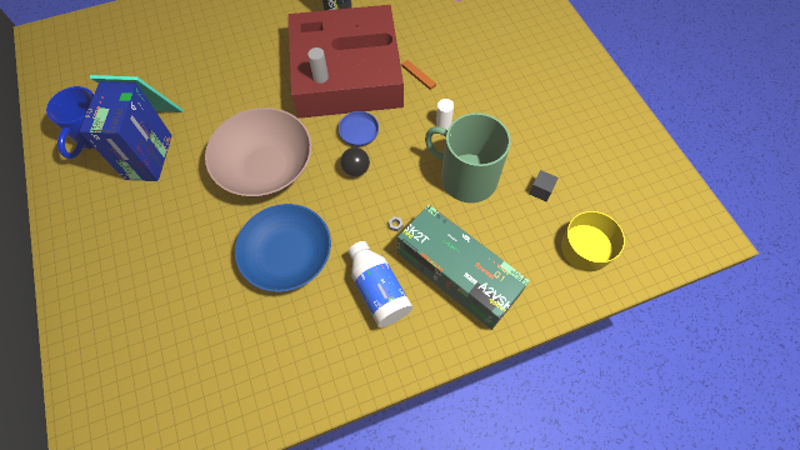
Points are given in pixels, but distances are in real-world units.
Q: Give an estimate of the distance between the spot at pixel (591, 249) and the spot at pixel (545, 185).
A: 117 mm
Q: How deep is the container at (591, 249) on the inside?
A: 38 mm
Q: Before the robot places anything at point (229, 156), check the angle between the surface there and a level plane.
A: 42°
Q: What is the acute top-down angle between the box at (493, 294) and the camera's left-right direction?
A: 41°
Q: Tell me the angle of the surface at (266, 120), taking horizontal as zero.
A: 56°
